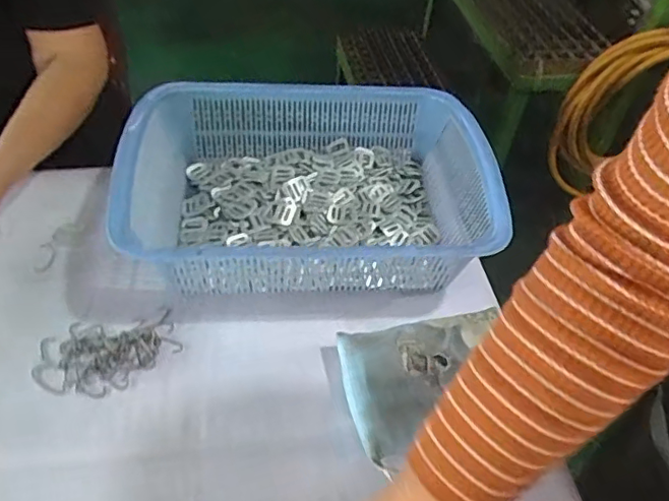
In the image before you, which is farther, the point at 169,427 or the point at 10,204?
the point at 10,204

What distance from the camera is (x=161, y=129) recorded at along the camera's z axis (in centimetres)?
62.5

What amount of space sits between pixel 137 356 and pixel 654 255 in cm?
41.6

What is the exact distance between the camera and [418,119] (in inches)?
26.66

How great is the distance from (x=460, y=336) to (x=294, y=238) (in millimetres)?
202

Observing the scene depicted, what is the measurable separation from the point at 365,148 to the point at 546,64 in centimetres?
69.8

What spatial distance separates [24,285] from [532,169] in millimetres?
1478

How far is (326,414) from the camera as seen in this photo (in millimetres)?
484

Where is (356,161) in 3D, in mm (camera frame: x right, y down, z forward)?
(26, -107, 682)

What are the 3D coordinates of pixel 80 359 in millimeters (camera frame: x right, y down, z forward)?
(-221, 95, 508)

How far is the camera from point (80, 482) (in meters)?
0.439

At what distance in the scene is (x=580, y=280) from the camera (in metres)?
0.276

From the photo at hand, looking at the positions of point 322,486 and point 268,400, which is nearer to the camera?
point 322,486

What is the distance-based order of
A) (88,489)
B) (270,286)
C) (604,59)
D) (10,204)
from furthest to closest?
(604,59)
(10,204)
(270,286)
(88,489)

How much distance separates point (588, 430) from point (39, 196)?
1.960ft

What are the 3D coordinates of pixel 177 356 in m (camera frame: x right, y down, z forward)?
(-0.140, 0.094, 0.517)

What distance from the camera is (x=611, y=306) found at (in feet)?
0.890

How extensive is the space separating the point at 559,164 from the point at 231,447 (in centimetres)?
110.8

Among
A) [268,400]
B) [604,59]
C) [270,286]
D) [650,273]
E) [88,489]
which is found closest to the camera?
[650,273]

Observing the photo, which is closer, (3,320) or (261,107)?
(3,320)

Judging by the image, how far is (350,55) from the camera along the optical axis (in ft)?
5.933

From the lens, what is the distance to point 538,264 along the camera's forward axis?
0.304 m

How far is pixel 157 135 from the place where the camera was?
0.620 meters
